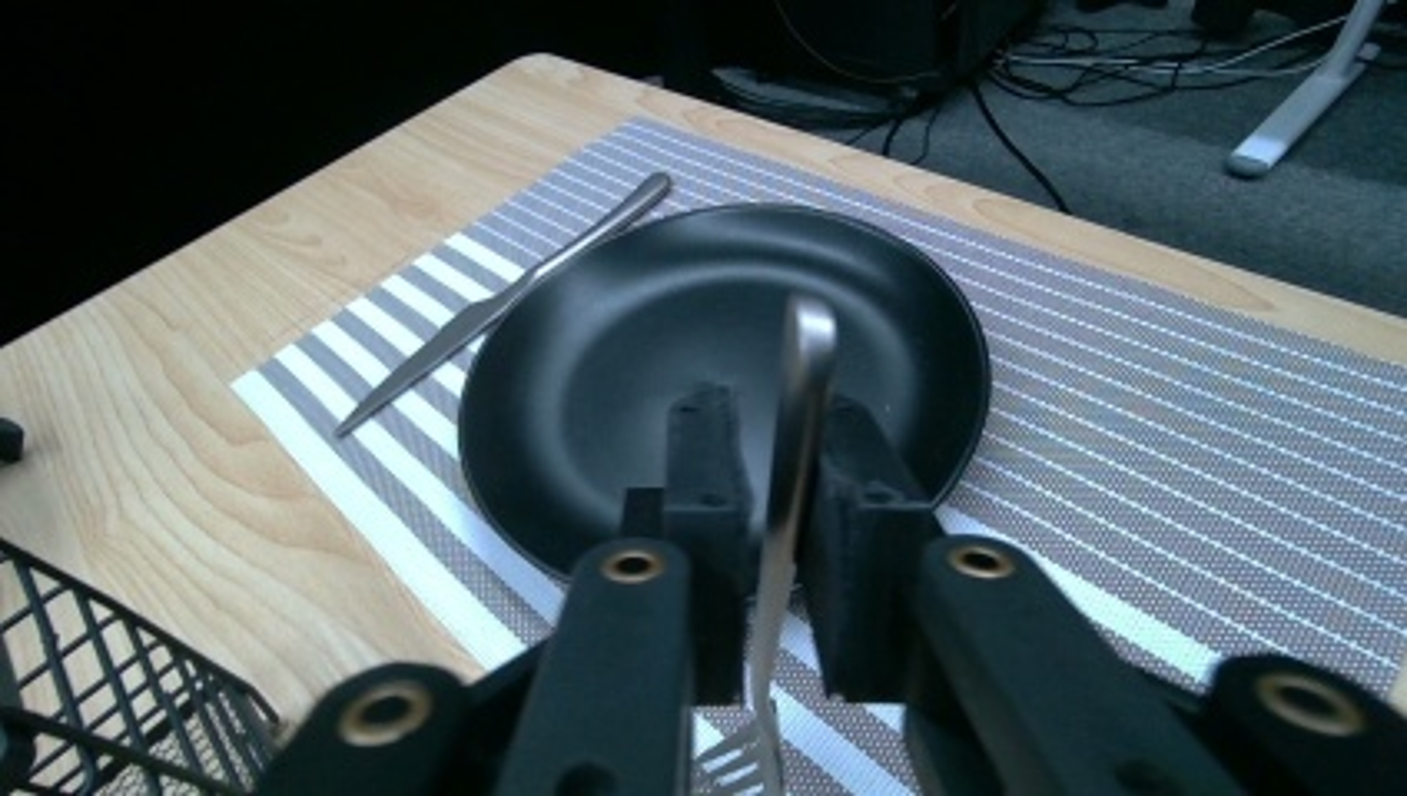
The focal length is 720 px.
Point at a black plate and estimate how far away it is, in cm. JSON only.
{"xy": [652, 323], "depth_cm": 34.0}
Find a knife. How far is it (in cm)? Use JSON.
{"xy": [466, 323], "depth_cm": 37.3}
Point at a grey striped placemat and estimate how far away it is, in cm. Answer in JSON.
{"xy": [1189, 469], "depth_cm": 25.9}
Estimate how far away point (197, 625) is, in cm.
28.4
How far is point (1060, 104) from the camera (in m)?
1.547
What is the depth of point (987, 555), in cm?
6.9
